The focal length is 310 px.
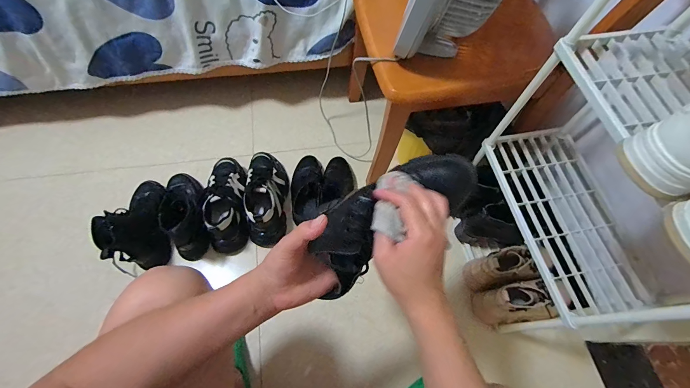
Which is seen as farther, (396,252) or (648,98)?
(648,98)

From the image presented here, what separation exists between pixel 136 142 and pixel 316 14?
74.5 cm

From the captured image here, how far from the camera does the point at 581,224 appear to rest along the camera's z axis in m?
0.635

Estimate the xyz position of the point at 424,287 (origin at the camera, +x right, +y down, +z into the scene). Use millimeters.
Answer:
(80, 93, 307)

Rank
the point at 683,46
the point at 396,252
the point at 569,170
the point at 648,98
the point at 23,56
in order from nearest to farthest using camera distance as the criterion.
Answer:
1. the point at 396,252
2. the point at 648,98
3. the point at 683,46
4. the point at 569,170
5. the point at 23,56

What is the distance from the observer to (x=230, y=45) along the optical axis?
85.8cm

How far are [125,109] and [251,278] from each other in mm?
1037

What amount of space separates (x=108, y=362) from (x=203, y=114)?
0.942m

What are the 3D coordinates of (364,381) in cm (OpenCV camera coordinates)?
(4.6, 45.2, 74.0)

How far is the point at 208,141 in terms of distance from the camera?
3.307 ft

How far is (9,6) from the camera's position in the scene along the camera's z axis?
0.710 m

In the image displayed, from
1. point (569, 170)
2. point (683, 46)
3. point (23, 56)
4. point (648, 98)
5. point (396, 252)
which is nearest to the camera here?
point (396, 252)

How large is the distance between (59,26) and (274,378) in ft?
3.248

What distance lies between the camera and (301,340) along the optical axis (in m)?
0.766

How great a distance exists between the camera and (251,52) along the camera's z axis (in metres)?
0.857

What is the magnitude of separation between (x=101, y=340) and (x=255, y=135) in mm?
755

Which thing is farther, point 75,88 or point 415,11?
point 75,88

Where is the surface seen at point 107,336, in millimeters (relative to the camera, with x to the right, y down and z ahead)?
(-241, 144, 312)

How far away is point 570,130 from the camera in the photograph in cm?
73.1

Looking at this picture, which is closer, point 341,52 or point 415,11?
point 415,11

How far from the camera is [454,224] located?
2.821 feet

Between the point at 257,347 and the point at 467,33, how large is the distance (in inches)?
31.21

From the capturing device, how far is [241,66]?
907 mm
